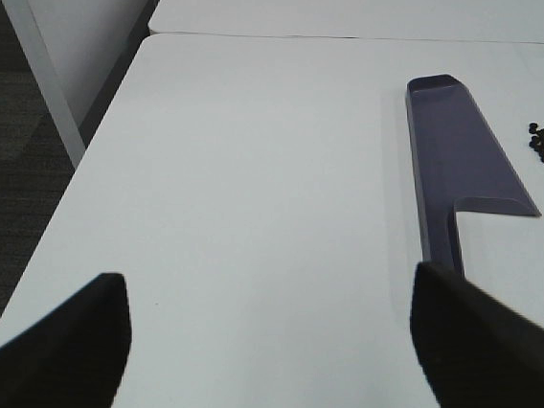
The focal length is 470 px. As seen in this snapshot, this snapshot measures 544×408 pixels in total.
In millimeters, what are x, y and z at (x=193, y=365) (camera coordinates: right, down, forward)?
(-59, 122, 368)

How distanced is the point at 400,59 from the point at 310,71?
12.3 centimetres

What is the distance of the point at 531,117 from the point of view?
549mm

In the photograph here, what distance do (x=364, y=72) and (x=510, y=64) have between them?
0.190m

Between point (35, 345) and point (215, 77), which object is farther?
point (215, 77)

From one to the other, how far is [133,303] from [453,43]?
53.5 centimetres

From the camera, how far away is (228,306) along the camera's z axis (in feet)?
1.309

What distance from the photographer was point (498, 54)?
0.630m

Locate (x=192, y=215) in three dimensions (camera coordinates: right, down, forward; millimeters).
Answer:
(-77, 11, 460)

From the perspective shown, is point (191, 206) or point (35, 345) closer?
point (35, 345)

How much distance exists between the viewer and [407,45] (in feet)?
2.114

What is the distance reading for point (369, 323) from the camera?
388 millimetres

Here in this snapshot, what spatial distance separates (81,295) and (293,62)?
1.850ft

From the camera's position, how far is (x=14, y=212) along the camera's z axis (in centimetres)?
140.5

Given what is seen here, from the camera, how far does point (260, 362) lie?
1.210 feet

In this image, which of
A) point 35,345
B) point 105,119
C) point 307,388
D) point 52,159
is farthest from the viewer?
point 52,159

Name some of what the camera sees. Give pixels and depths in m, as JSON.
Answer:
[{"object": "dustpan", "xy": [459, 159], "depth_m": 0.507}]

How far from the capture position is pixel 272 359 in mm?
370
